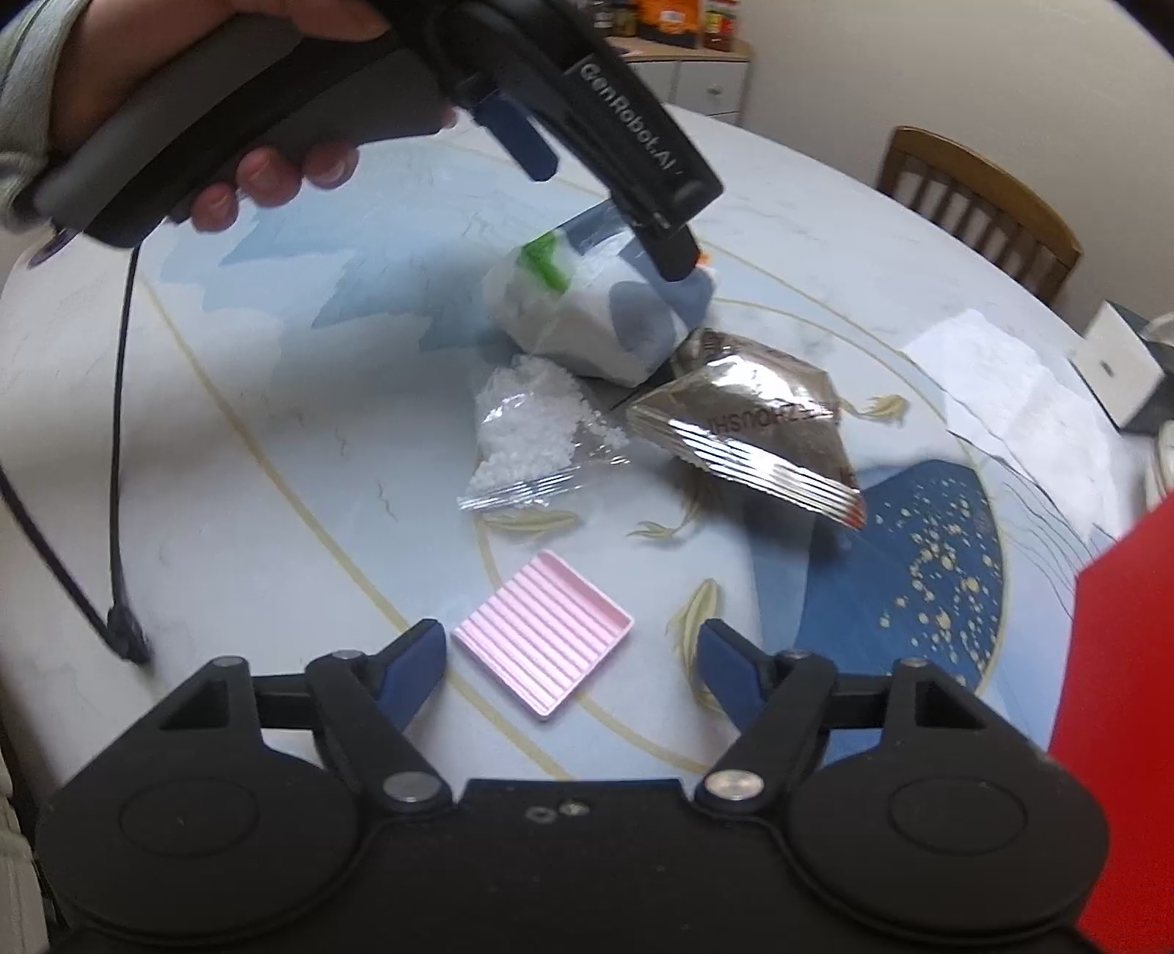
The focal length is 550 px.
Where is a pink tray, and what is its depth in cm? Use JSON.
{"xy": [544, 635], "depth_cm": 17.1}
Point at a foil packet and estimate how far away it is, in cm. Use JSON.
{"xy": [756, 434], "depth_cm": 17.9}
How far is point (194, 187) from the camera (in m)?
0.112
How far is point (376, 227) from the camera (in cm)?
31.8
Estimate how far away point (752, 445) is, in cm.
17.9
